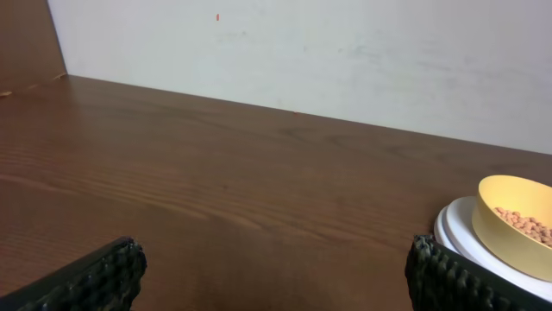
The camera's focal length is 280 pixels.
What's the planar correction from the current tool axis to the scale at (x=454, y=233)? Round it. right by 19 cm and down by 14 cm
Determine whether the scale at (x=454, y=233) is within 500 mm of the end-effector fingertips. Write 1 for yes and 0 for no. 1
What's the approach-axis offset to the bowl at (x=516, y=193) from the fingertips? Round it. ~20 cm
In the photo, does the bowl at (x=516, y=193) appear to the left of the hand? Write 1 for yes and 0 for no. 0
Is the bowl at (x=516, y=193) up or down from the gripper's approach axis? down
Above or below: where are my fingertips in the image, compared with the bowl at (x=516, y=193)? below
